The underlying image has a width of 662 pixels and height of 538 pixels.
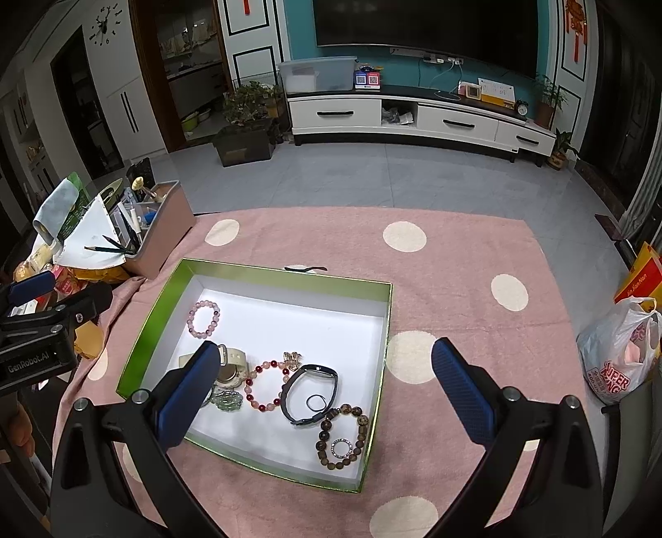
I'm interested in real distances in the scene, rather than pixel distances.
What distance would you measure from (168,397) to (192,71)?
11.663 ft

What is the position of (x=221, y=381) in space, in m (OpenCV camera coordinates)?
(-0.122, 0.130, 0.255)

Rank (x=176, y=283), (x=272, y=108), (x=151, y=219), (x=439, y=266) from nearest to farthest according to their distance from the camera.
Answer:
(x=176, y=283)
(x=439, y=266)
(x=151, y=219)
(x=272, y=108)

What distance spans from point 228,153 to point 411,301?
1.660 metres

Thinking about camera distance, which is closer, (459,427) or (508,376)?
(459,427)

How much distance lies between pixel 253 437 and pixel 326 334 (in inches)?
6.03

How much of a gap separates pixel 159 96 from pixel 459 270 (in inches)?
108.12

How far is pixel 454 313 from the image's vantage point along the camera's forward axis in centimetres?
30.5

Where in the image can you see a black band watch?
(308,393)

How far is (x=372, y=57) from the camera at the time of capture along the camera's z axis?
51.55 inches

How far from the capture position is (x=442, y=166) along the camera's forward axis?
1.395 metres

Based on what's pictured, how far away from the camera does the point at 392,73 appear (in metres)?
1.391

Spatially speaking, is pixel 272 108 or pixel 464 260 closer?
pixel 464 260

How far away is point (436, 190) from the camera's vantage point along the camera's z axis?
1239mm

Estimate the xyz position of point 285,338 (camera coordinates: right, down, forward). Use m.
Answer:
(-0.051, 0.086, 0.304)

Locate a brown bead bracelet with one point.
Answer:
[343, 439]

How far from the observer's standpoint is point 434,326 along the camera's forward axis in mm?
297

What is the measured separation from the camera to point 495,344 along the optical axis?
269 millimetres

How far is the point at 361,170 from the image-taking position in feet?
4.541

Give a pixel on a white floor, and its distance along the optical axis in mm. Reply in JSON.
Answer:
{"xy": [289, 325], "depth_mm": 315}
